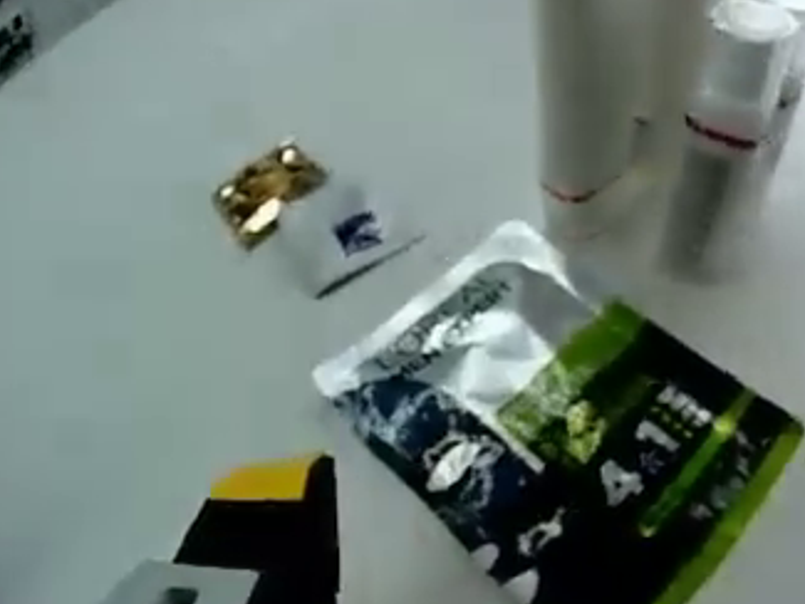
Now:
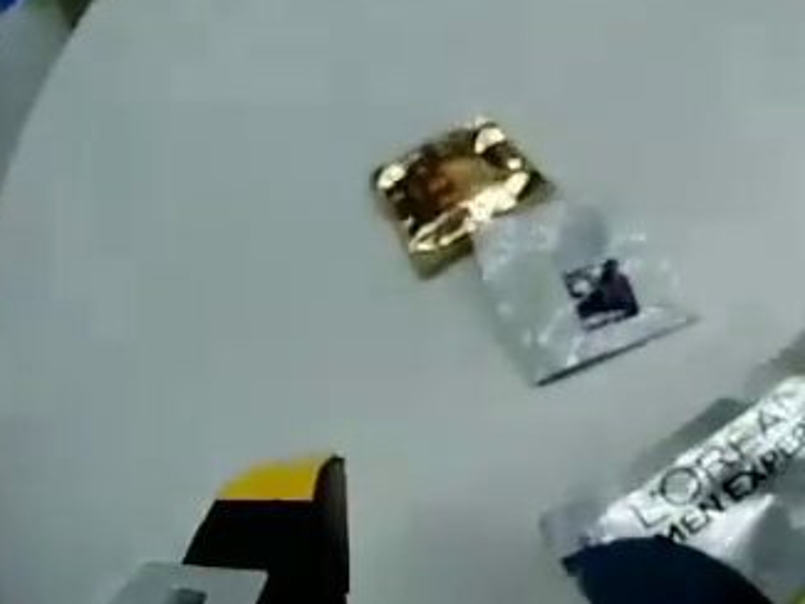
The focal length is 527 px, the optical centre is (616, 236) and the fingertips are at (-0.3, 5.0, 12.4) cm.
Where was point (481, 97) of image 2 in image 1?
[291, 121]
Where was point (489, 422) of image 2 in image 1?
[287, 331]
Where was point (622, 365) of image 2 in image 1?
[372, 274]
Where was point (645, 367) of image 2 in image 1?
[387, 272]
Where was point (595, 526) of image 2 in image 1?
[352, 377]
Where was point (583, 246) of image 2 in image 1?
[348, 208]
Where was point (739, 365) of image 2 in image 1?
[450, 259]
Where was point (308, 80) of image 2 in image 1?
[166, 138]
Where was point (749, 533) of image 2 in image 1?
[458, 367]
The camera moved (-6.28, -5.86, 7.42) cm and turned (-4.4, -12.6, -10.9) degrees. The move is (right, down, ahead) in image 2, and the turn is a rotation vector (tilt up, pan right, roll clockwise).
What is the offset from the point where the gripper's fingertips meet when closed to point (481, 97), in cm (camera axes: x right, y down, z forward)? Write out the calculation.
Same point in image 1: (291, 121)
Lens distortion: too large to triangulate
Depth by eye ≈ 24.3 cm
Right of the camera ≈ -6.5 cm
Down from the camera ≈ -6.7 cm
From the fingertips = (right, down, depth) − fingertips = (-6.5, -6.7, 24.3) − (-0.3, 5.0, 12.4) = (-6.2, -11.7, 11.9) cm
Between the fingers? no
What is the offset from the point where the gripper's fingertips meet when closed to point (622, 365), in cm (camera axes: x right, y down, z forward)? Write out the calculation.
Same point in image 1: (372, 274)
Lens distortion: large, but it mostly cancels out here
Without the rotation = (372, 274) rotated by (4.4, 12.6, 10.9) degrees = (502, 199)
Parallax in y = 199 − 365 = -166 px
Pixels from centre = 199 − 236 = -37 px
Depth = (focal length × move down − pixels from centre × move ahead) / parallax = (527 × (-5.86) − (-37) × 7.42) / (-166) = (-3088.22 − (-274.54)) / (-166) = -2813.68 / (-166) = 16.9 cm
Right of the camera = (x − centre x) × depth / focal length = (622 − 616) × 16.9 / 527 = 0.2 cm
Down from the camera = (y − centre y) × depth / focal length = (365 − 236) × 16.9 / 527 = 4.1 cm
From the fingertips = (right, down, depth) − fingertips = (0.2, 4.1, 16.9) − (-0.3, 5.0, 12.4) = (0.5, -0.9, 4.5) cm
Between the fingers? no
